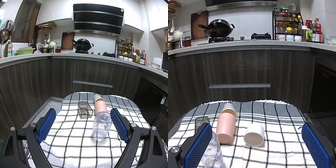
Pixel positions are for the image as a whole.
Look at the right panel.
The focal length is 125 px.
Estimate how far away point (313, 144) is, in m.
0.086
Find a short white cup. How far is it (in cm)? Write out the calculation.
Position in the image: (254, 134)
Edge pixels: (244, 134), (264, 135)
Apparent span = √((264 − 244)² + (135 − 134)²) = 20 px
Actual span ≈ 6.5 cm
Depth = focal length × actual span ÷ apparent span = 125 × 6.5 ÷ 20 = 40.6 cm
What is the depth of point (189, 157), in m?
0.067
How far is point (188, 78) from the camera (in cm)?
111.2
